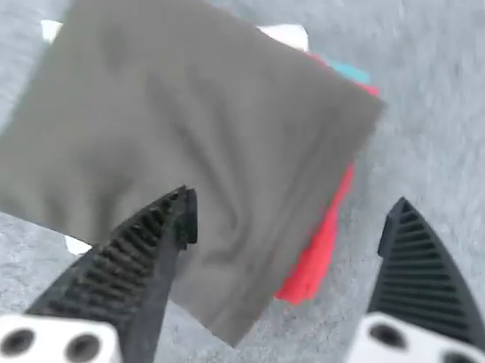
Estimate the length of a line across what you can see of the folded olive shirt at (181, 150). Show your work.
True size ≈ 16.9 cm
Edge pixels: (35, 69), (317, 227)
Size in pixels = √((317 − 35)² + (227 − 69)²) = 323 px
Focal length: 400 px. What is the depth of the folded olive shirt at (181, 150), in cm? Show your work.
Depth = focal length × true size / size in pixels = 400 × 16.9 / 323 = 20.9 cm
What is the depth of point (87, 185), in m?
0.206
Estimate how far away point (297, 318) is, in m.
0.303
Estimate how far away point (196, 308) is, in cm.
21.3
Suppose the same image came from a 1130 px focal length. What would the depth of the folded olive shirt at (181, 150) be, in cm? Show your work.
Depth = focal length × true size / size in pixels = 1130 × 16.9 / 323 = 59.1 cm
